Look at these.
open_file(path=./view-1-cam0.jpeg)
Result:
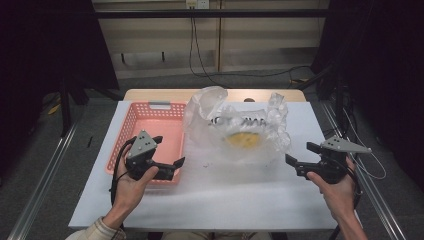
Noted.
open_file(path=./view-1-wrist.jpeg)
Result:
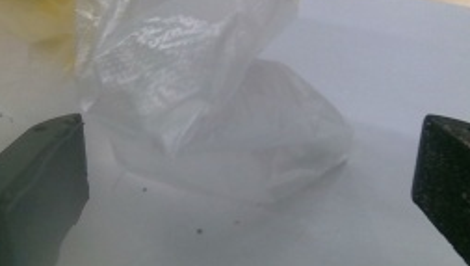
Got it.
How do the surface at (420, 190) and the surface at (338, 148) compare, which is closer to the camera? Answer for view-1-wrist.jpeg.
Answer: the surface at (420, 190)
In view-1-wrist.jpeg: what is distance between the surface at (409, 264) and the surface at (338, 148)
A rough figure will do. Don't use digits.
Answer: eight centimetres
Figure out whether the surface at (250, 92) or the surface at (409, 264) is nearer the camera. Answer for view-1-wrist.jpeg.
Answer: the surface at (409, 264)
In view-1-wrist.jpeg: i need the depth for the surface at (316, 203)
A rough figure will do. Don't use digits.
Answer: twenty-five centimetres
